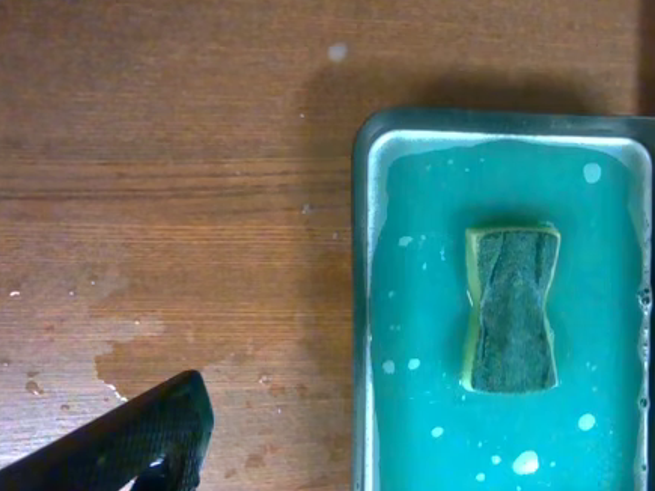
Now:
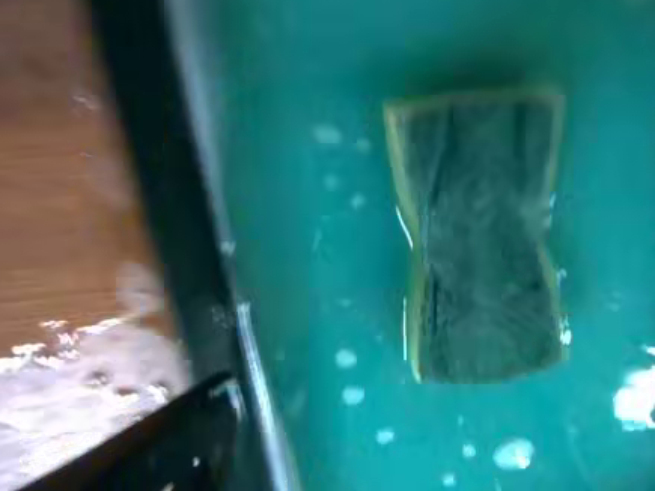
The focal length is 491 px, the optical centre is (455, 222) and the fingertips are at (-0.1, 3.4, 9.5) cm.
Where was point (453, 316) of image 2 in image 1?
[494, 349]
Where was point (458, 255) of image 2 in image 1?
[501, 312]
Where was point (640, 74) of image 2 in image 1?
[606, 225]
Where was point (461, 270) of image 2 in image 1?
[502, 321]
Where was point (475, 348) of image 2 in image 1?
[506, 369]
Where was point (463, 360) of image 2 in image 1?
[498, 377]
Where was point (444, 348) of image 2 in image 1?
[487, 369]
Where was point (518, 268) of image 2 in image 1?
[533, 324]
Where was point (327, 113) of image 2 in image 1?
[432, 230]
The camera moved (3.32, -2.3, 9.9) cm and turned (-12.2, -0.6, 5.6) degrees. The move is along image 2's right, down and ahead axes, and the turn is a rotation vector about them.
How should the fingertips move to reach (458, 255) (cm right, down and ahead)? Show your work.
Match in image 1: (501, 312)
Lens distortion: small
Without the rotation = (501, 312) rotated by (12.2, 0.6, -5.6) degrees = (509, 202)
Disparity in y = 202 − 255 = -53 px
Pixels from centre = 202 − 222 = -20 px
Depth = (focal length × move down − pixels from centre × move ahead) / disparity = (491 × (-2.3) − (-20) × 9.9) / (-53) = (-1129.3 − (-198)) / (-53) = -931.3 / (-53) = 17.6 cm
Right of the camera = (x − centre x) × depth / focal length = (458 − 455) × 17.6 / 491 = 0.1 cm
Down from the camera = (y − centre y) × depth / focal length = (255 − 222) × 17.6 / 491 = 1.2 cm
Offset = (right, down, depth) − fingertips = (0.1, 1.2, 17.6) − (-0.1, 3.4, 9.5) = (0.2, -2.2, 8.1) cm
Between the fingers? no
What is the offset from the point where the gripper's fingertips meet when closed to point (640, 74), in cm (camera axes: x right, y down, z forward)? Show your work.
Match in image 1: (606, 225)
Lens distortion: too large to triangulate
Depth by eye ≈ 18.8 cm
Right of the camera = (x − centre x) × depth / focal length = (640 − 455) × 18.8 / 491 = 7.1 cm
Down from the camera = (y − centre y) × depth / focal length = (74 − 222) × 18.8 / 491 = -5.7 cm
Offset = (right, down, depth) − fingertips = (7.1, -5.7, 18.8) − (-0.1, 3.4, 9.5) = (7.2, -9.1, 9.3) cm
Between the fingers? no
